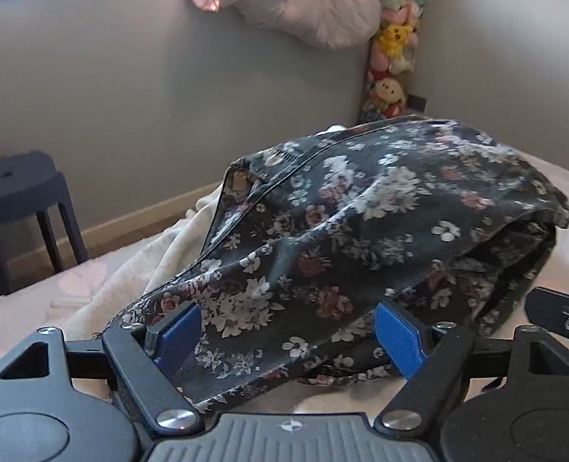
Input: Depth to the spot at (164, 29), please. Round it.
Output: 114 centimetres.
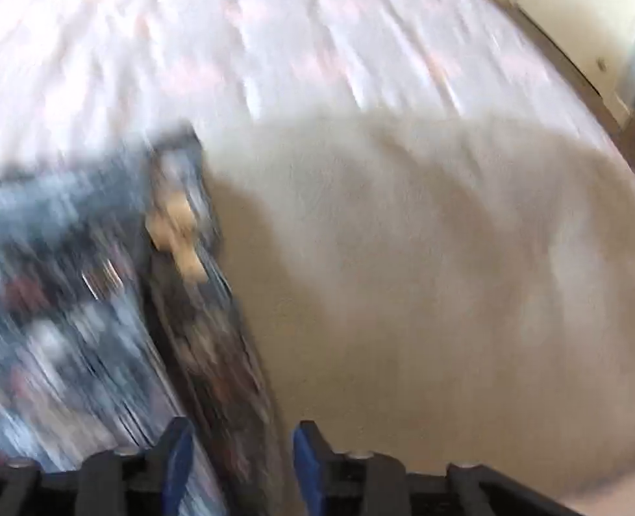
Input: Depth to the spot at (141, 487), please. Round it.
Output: 8 centimetres.
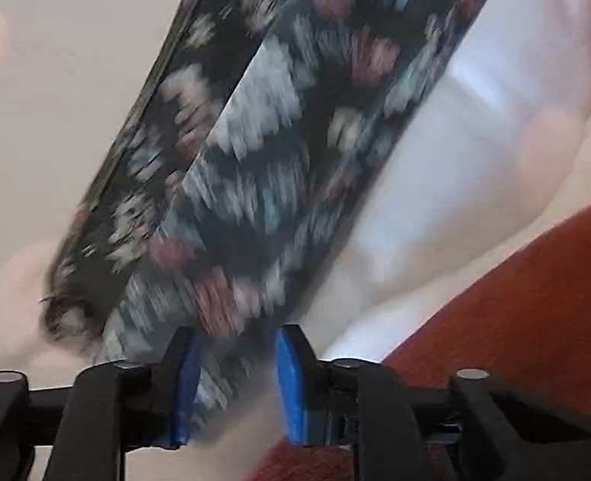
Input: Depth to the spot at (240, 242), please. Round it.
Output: 26 centimetres.
